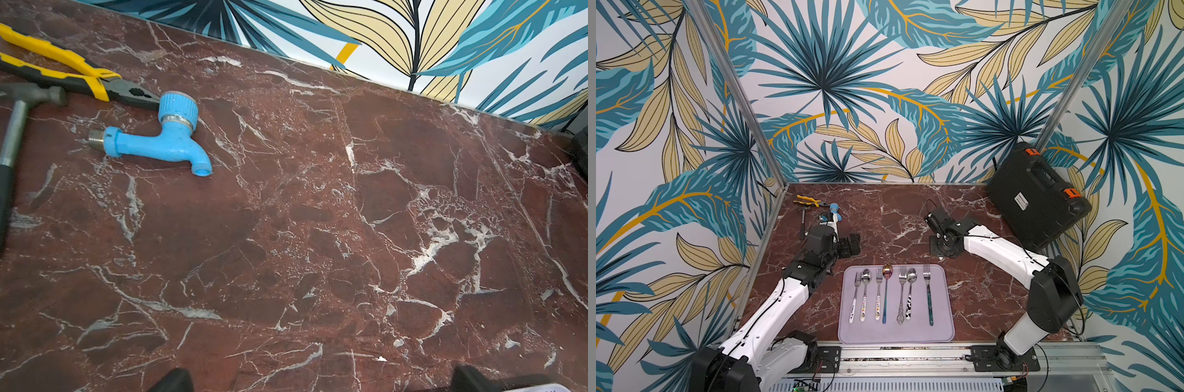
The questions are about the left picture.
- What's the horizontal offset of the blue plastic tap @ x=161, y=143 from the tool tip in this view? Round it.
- 6 in left
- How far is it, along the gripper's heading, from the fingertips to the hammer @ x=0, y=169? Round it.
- 6 in
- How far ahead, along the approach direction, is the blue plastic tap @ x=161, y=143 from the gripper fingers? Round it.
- 9 in
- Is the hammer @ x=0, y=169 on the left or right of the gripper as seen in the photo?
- left
